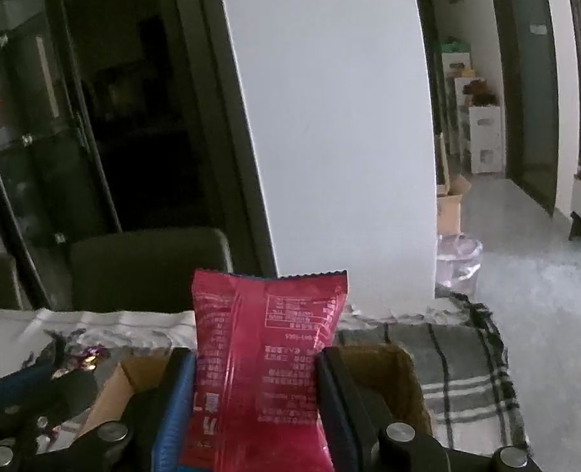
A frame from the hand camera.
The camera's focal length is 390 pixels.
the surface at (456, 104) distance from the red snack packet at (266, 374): 3.7 metres.
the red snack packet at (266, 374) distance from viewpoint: 0.1 metres.
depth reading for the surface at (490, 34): 2.7 metres.
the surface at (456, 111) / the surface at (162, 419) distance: 3.8 metres.
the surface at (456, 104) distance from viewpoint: 3.2 metres.
